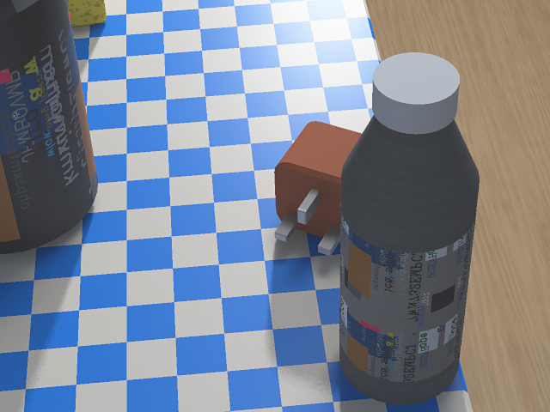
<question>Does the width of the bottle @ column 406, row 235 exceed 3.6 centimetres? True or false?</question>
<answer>True.</answer>
